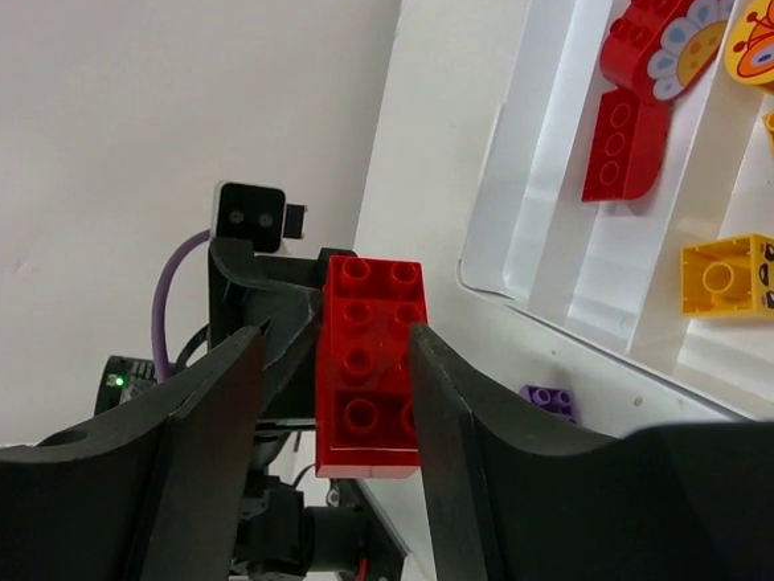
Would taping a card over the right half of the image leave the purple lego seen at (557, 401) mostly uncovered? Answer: No.
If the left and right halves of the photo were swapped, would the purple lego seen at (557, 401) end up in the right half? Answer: No.
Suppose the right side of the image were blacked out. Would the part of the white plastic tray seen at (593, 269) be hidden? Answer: Yes.
